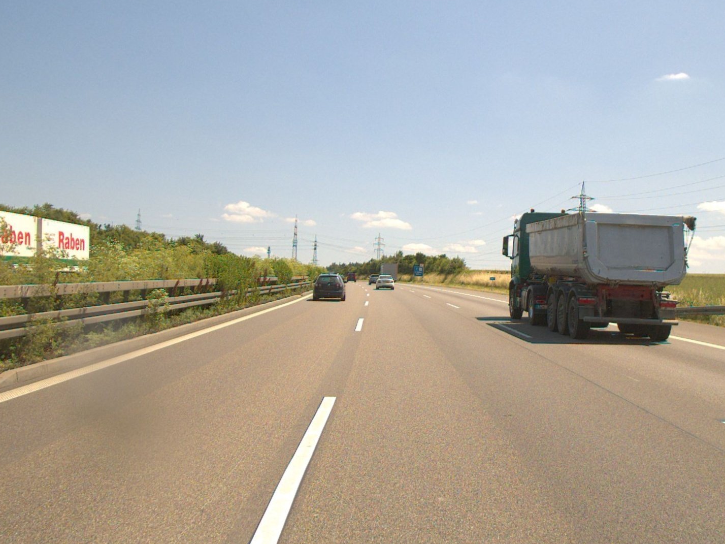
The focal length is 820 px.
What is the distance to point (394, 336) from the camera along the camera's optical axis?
64.8 ft

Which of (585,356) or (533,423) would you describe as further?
(585,356)

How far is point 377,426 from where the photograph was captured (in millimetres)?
8095

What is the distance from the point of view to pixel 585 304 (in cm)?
1934

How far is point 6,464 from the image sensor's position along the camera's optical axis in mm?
6746

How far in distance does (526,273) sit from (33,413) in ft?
69.9

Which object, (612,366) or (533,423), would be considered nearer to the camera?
(533,423)

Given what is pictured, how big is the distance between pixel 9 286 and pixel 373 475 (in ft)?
28.1

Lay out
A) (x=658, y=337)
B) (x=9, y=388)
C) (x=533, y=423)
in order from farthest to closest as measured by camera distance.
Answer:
1. (x=658, y=337)
2. (x=9, y=388)
3. (x=533, y=423)

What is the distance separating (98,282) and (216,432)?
398 inches

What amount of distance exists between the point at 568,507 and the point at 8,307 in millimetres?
9905

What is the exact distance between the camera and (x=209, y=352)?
51.7ft

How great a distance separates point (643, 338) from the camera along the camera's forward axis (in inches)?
781

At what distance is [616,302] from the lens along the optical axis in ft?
70.0

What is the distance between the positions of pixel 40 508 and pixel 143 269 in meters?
17.1

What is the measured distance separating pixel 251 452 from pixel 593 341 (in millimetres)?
13551

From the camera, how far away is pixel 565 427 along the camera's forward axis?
825 centimetres

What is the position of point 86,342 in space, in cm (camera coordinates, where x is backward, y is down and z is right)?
(-1555, 123, -510)

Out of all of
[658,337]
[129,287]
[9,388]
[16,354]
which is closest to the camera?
[9,388]

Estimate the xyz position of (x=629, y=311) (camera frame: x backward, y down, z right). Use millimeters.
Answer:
(-19404, 905, 6438)

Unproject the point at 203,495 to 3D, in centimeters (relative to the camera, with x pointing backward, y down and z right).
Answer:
(-573, 147, -109)

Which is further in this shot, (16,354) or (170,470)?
(16,354)

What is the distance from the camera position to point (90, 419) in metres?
8.64
